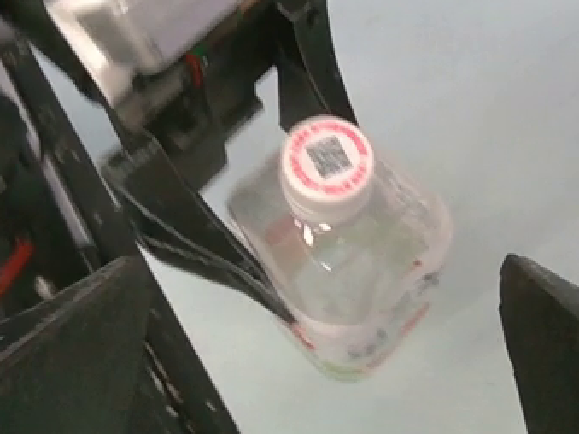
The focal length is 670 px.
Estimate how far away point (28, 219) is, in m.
0.56
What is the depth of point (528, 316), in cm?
13.0
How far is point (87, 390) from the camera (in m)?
0.11
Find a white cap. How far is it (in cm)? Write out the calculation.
Location: (328, 161)
Endpoints: (327, 117), (327, 222)
Apparent span = 222 - 117 = 105 px
Physical span ≈ 3.3 cm
Distance = focal length × physical span / apparent span = 670 × 3.3 / 105 = 21.1 cm
